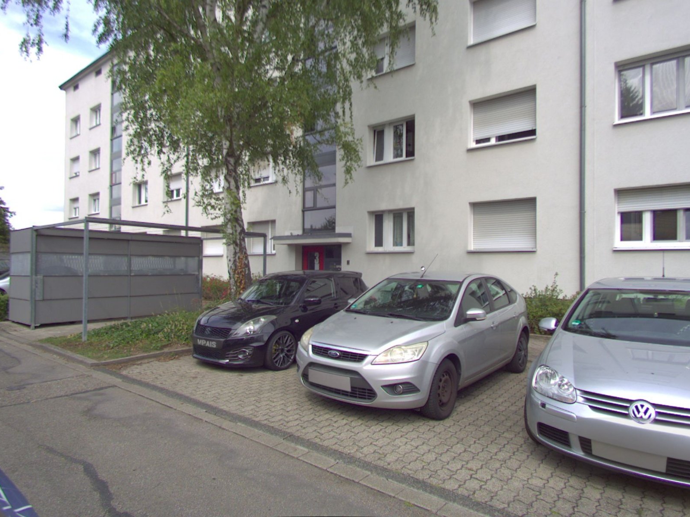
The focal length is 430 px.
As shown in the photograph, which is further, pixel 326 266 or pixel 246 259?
pixel 326 266

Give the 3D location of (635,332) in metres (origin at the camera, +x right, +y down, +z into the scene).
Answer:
(3.26, 0.81, 4.98)

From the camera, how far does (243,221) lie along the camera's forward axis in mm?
8867

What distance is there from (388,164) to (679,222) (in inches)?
290

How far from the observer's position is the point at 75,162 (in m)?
29.8

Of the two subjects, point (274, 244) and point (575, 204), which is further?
point (274, 244)

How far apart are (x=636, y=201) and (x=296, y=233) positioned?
10.3 m

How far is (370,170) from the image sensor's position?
1390cm

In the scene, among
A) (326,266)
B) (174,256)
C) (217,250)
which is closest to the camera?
(174,256)

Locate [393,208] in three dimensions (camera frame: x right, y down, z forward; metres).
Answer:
(1.49, -1.50, 13.34)

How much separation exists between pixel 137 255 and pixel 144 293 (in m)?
1.03

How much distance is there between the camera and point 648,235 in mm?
9695

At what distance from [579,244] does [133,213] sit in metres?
22.2

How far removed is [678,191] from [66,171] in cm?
3432

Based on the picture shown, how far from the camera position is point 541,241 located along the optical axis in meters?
10.8

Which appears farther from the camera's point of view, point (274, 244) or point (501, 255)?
point (274, 244)

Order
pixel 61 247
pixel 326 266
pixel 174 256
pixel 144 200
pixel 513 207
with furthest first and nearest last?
1. pixel 144 200
2. pixel 326 266
3. pixel 174 256
4. pixel 513 207
5. pixel 61 247

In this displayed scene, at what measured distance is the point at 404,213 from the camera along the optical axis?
44.1ft

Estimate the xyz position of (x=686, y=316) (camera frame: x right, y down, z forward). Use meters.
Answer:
(4.06, 0.67, 5.28)

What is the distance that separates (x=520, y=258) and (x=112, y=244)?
414 inches

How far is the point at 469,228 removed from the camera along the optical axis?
39.1 ft

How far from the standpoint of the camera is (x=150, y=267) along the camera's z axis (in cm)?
1180

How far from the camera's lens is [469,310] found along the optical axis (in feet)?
16.0
